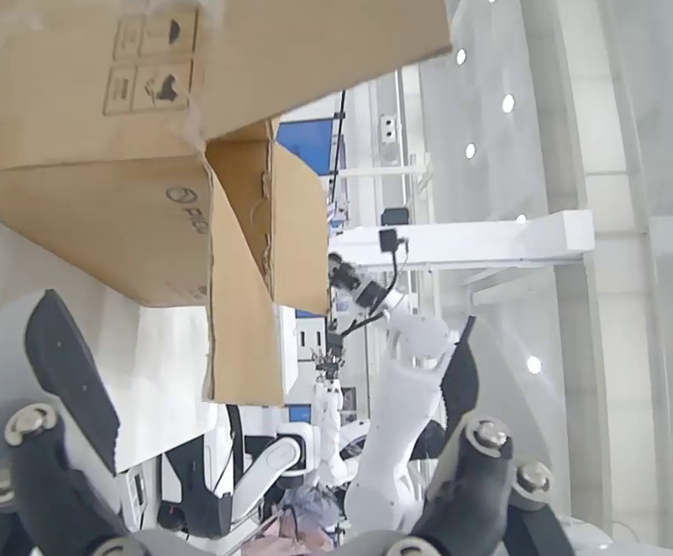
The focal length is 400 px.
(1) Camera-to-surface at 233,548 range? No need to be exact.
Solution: 8 feet
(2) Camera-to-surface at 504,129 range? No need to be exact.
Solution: 29 feet
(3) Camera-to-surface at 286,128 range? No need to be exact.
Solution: 14 feet
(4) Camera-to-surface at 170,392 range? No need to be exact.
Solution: 2 feet
